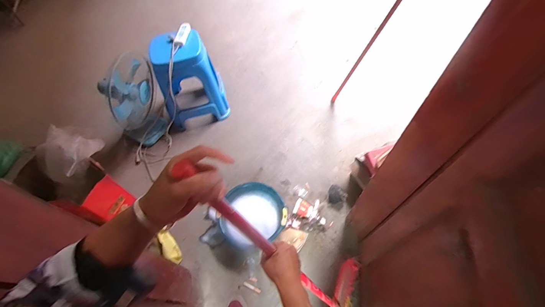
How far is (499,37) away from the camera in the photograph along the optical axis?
0.414 m

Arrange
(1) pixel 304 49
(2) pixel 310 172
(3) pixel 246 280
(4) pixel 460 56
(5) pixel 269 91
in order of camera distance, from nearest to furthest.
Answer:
(4) pixel 460 56, (3) pixel 246 280, (2) pixel 310 172, (5) pixel 269 91, (1) pixel 304 49

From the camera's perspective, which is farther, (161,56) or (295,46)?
(295,46)

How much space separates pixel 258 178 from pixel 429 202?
0.943 m

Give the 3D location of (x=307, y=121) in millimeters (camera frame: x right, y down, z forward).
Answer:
(224, -207, 1634)

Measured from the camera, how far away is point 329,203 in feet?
4.351

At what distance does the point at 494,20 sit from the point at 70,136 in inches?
54.66

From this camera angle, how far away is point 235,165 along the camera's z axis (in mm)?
1479

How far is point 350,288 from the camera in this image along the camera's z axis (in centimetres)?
106.0

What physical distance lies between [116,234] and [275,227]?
949 mm

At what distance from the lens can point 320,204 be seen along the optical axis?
1327mm

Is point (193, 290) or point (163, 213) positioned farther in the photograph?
point (193, 290)

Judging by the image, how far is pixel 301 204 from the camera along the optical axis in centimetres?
128.3

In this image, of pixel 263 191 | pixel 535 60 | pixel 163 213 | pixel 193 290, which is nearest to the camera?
pixel 163 213

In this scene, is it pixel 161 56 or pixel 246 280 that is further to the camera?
pixel 161 56

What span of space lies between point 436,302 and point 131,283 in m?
0.627

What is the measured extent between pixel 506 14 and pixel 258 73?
5.167 feet

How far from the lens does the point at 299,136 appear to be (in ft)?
5.178

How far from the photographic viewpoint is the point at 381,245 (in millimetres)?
910

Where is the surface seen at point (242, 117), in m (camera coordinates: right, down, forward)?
(-0.197, -0.235, 1.653)

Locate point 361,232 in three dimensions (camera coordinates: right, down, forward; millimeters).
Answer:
(416, 367, 1175)

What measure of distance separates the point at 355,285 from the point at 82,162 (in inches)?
50.34

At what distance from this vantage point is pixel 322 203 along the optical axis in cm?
133.1
